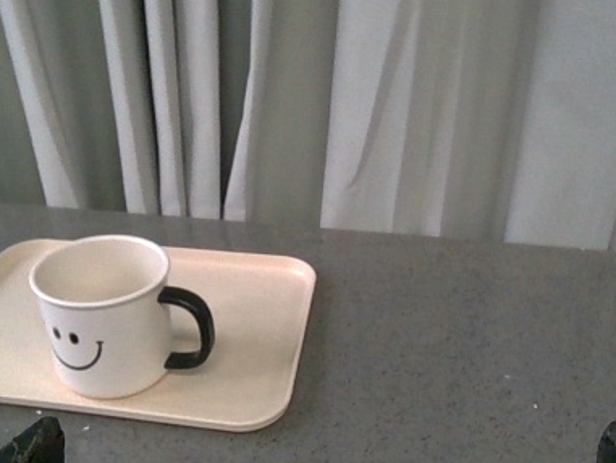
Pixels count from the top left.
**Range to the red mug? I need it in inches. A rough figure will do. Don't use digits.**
no red mug in this image

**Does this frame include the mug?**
yes

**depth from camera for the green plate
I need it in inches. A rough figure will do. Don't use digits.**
can't see any green plate

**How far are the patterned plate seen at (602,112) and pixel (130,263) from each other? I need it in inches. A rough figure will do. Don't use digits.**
patterned plate not visible

